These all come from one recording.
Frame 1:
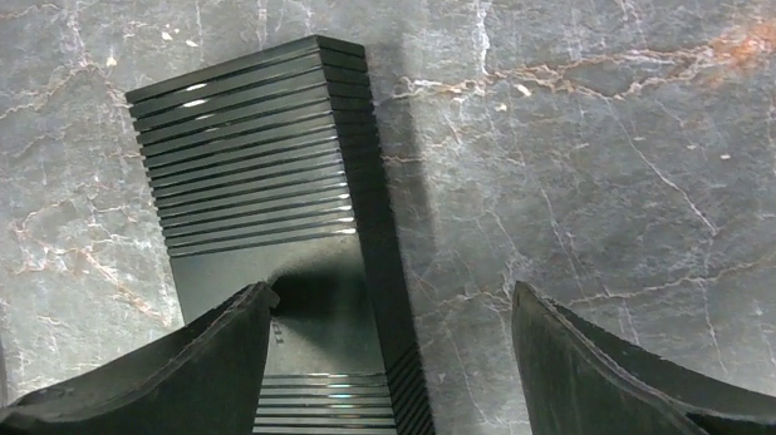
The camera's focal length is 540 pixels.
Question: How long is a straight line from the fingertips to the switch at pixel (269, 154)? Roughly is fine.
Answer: My estimate: 2 in.

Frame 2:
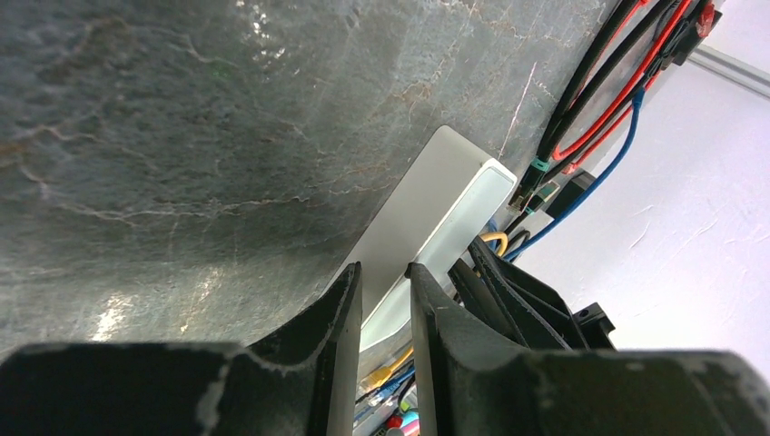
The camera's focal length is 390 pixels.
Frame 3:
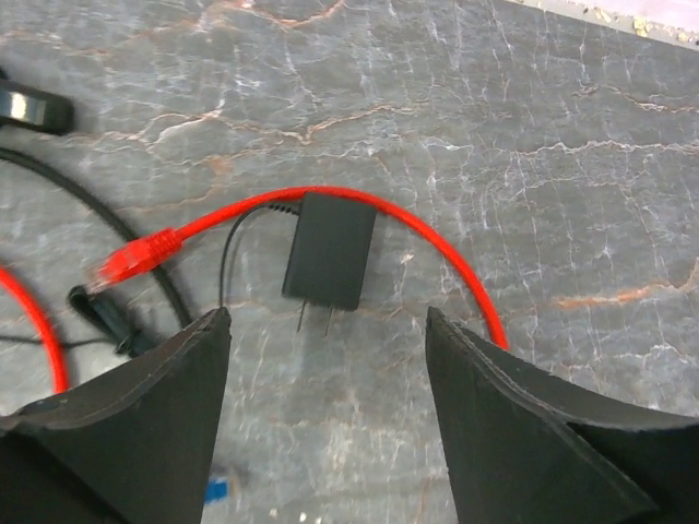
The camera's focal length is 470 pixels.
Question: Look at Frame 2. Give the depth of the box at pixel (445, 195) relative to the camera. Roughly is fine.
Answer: Depth: 6 in.

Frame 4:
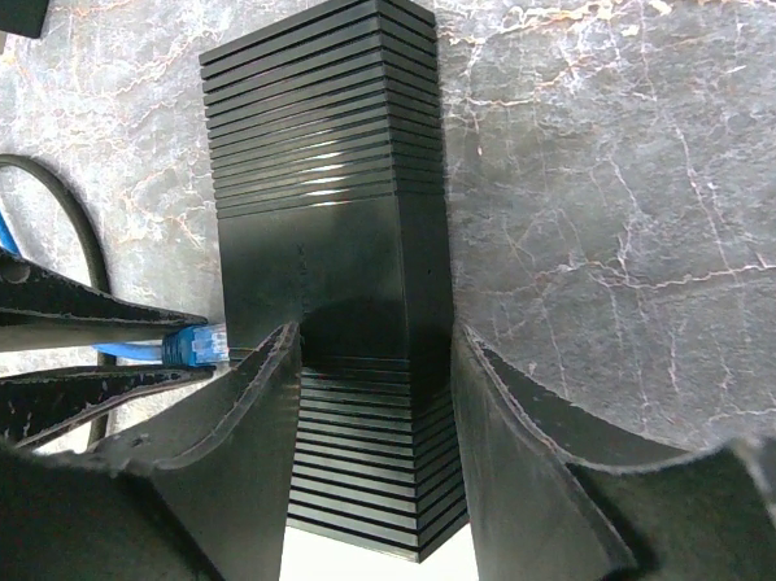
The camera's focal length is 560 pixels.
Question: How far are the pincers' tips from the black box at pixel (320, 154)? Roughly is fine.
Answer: Roughly 2 in.

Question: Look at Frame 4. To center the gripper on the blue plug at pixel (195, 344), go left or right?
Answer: Left for the blue plug at pixel (195, 344).

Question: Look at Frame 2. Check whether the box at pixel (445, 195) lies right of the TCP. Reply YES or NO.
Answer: YES

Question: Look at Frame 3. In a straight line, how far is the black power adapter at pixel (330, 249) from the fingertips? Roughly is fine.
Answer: About 3 in straight-line.

